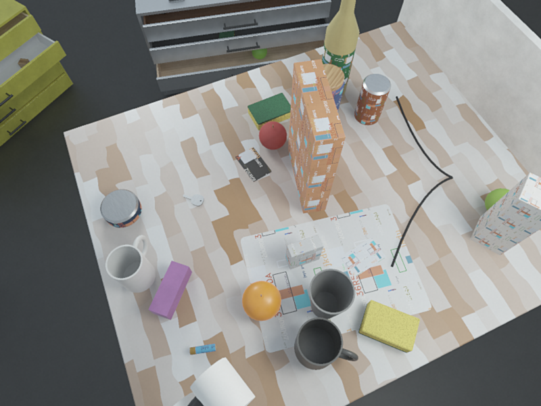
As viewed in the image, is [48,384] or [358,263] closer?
[358,263]

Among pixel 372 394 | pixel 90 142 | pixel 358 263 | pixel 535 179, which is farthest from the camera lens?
pixel 372 394

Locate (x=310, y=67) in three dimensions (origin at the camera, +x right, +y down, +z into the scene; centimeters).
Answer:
(7.3, -25.2, 75.1)

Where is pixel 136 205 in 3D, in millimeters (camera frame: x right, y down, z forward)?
(-299, 5, 906)

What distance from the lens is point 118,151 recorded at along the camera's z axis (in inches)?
39.76

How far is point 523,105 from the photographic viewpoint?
923 mm

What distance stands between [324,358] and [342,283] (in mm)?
153

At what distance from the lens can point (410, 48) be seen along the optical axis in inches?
45.90

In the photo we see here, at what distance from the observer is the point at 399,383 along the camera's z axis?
162.1 centimetres

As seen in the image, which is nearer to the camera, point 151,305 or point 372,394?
point 151,305

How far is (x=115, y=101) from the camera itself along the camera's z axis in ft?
7.446

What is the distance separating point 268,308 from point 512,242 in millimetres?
518

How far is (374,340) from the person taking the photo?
0.808 metres

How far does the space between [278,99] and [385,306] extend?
572mm

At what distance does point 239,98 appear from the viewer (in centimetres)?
108.5

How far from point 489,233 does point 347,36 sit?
20.68 inches

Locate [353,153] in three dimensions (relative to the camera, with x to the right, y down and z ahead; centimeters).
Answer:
(20.6, -12.2, 100.5)

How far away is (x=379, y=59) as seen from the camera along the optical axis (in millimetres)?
1147

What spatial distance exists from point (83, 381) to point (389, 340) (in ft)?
4.517

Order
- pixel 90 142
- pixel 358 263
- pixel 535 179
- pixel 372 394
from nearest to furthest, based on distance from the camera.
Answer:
pixel 535 179, pixel 358 263, pixel 90 142, pixel 372 394

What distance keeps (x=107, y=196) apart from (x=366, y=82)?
65.0 centimetres

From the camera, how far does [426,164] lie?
3.252ft

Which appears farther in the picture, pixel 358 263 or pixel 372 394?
pixel 372 394
